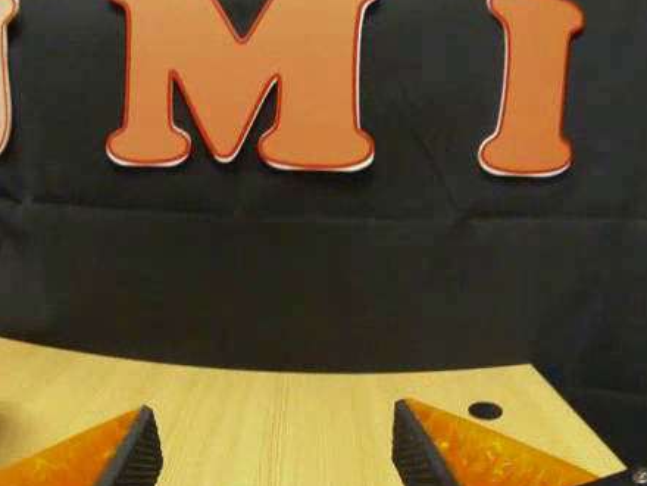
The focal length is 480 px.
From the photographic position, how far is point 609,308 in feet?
2.23

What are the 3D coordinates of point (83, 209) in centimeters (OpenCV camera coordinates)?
(-32.9, -4.7, 58.4)

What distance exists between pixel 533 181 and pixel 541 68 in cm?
17.5

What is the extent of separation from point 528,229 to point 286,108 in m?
0.39

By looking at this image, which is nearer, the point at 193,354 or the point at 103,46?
the point at 103,46

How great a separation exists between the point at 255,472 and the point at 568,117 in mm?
645

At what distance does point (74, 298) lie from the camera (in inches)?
25.02

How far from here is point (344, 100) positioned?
0.55 metres

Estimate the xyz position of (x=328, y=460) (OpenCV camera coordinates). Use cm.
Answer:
(1.4, 29.2, 50.3)

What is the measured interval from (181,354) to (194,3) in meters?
0.56

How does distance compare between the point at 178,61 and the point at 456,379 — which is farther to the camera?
the point at 456,379

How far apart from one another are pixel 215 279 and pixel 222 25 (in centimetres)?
37.7

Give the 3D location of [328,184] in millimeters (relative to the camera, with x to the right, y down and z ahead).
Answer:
(7, -83, 589)

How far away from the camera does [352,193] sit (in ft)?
1.95

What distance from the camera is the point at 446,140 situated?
0.58 meters

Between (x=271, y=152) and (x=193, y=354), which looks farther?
(x=193, y=354)

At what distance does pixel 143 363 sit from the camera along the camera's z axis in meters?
0.69

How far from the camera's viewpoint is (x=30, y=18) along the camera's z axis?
0.48 metres

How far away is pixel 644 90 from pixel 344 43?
0.48 m

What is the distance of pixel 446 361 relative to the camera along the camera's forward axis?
27.59 inches

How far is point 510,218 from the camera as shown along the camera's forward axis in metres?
0.62
